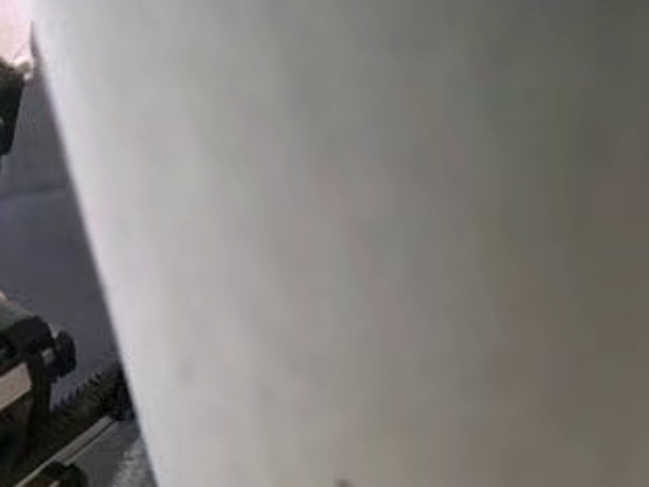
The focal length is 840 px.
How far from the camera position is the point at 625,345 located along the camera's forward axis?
46mm

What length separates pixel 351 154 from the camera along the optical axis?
4.2 centimetres

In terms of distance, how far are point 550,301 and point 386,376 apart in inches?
0.40

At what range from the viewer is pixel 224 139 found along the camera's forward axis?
1.73 inches

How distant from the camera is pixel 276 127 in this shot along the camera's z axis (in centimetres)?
4.3

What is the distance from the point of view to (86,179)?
52 mm

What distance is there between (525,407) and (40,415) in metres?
0.154

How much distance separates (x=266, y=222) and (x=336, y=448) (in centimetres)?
1.5

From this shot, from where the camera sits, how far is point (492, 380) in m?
0.047

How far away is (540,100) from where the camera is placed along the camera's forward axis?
0.131 ft

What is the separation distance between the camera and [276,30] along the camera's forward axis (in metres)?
0.040

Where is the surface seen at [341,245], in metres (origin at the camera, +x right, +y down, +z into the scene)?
(0.001, 0.000, 0.045)

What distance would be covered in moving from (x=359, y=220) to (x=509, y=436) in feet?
0.054

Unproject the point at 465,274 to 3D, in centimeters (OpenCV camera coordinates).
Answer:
(0.7, 0.2, 4.4)

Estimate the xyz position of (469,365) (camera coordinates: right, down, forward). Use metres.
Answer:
(0.008, 0.007, 0.047)

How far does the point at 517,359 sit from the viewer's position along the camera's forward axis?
0.047m
